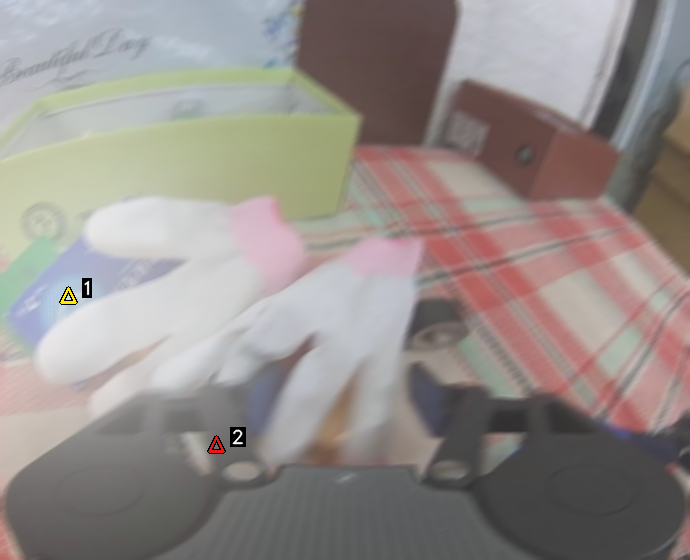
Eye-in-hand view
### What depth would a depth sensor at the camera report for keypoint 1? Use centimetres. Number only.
13.9

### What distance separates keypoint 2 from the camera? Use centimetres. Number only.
6.8

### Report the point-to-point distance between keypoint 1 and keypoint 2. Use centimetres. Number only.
13.7

